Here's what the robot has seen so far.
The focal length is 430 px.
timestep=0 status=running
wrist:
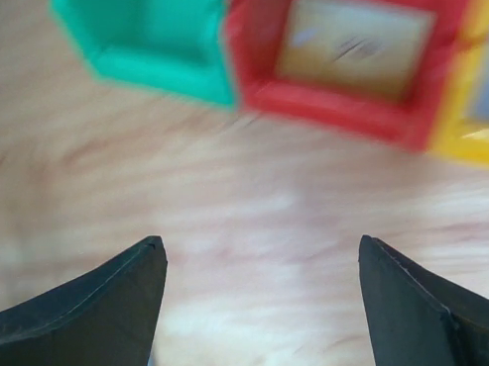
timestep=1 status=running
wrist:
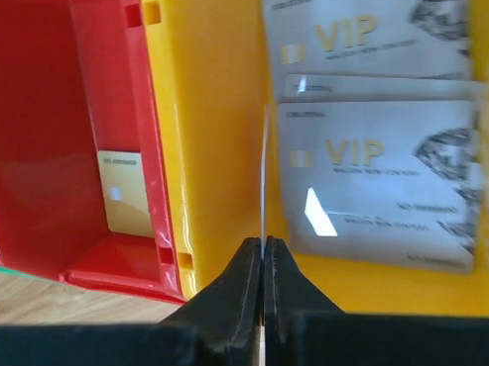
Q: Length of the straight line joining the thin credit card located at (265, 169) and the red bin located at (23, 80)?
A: 13.4 cm
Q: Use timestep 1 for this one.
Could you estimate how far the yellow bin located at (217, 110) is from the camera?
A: 16.9 cm
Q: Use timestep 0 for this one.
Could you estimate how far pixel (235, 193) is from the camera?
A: 32.6 cm
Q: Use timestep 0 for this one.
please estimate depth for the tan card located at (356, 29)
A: 27.4 cm
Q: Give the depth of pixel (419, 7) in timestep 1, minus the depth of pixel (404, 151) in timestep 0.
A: -10.5 cm
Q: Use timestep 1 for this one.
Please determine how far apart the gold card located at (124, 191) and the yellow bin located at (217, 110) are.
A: 12.2 cm
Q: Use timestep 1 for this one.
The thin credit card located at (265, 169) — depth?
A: 20.6 cm
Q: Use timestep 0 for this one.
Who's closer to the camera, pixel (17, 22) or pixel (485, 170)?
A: Pixel (485, 170)
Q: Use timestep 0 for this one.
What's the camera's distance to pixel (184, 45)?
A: 32.3 cm
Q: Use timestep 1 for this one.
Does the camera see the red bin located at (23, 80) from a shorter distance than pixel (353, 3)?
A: No
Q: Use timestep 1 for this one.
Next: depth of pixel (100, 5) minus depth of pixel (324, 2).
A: 5.1 cm
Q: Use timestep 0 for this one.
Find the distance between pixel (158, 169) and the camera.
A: 35.0 cm
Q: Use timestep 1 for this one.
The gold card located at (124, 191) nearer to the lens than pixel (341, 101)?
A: No
